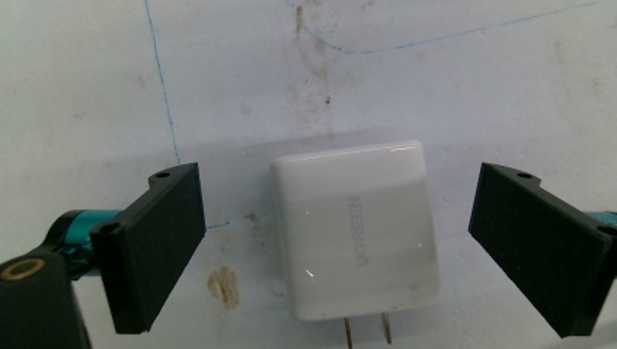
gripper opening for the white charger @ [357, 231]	45 millimetres
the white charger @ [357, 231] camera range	93 millimetres
